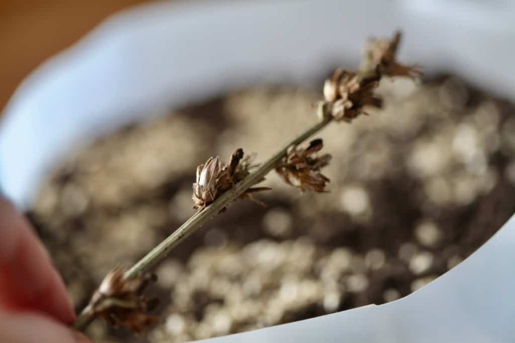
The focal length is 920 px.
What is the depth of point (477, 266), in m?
0.141
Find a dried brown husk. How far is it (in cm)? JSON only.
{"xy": [222, 178], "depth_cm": 13.9}
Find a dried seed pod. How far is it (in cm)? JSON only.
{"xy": [362, 84], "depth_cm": 15.4}
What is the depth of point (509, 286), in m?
0.143
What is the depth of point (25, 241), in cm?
16.1
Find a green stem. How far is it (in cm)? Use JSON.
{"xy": [202, 217], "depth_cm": 13.9}
